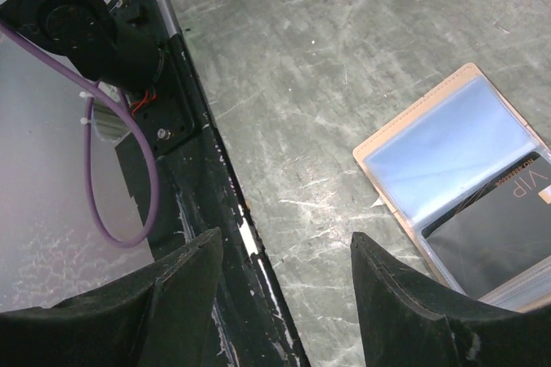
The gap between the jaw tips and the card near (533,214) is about 6.2 in.
